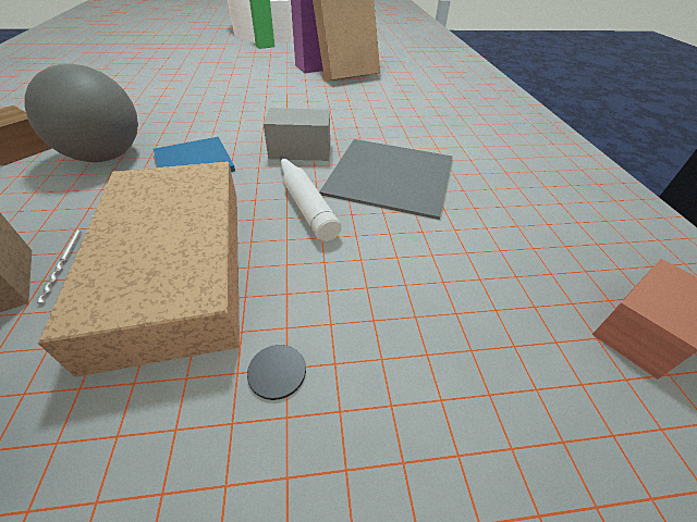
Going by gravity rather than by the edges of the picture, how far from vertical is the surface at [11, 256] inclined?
About 0°.
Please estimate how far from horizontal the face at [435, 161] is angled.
About 0°.
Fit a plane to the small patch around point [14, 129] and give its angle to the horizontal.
About 90°.
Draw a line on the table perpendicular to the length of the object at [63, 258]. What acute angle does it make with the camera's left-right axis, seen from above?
About 12°.
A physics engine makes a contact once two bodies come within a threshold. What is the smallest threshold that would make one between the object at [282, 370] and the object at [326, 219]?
About 7 cm.
